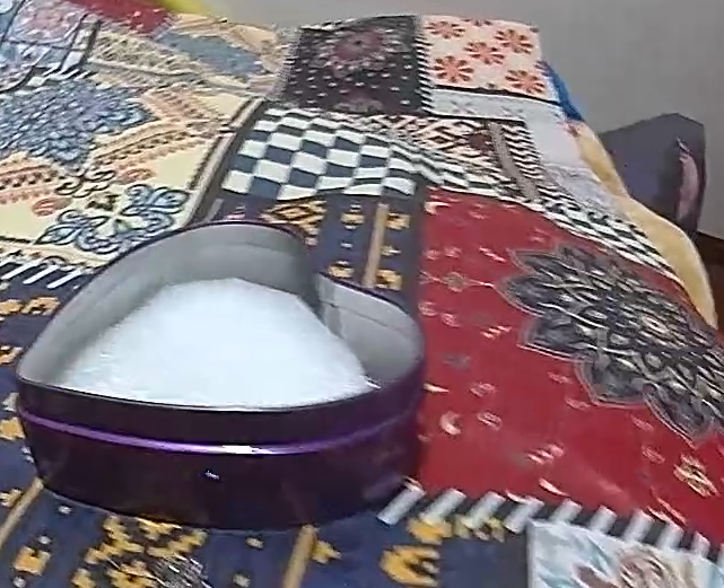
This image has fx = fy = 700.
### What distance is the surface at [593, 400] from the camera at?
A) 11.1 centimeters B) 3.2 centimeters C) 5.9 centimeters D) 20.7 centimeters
D

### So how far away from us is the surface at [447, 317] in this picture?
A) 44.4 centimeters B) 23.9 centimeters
B

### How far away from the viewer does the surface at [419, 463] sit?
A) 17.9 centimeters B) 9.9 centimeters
A

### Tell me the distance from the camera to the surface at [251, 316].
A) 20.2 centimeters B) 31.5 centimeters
A

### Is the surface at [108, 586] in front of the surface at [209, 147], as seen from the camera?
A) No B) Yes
B

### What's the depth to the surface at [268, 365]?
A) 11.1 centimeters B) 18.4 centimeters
B

